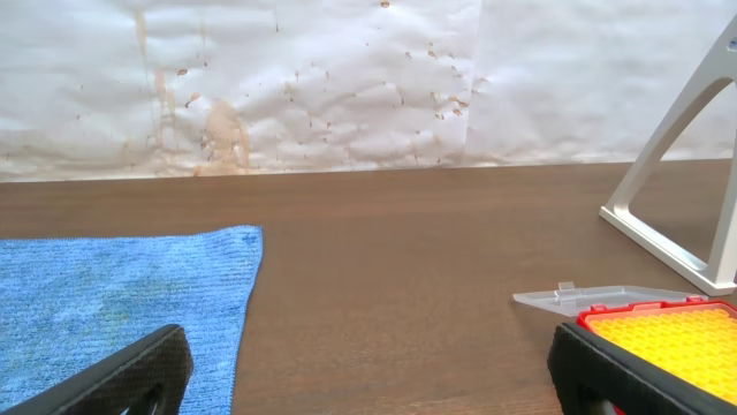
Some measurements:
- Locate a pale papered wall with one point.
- <344, 80>
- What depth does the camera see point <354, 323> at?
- About 33.3 centimetres
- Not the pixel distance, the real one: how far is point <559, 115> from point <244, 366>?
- About 62.7 centimetres
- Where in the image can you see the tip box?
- <667, 334>
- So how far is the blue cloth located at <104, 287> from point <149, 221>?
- About 13.2 centimetres
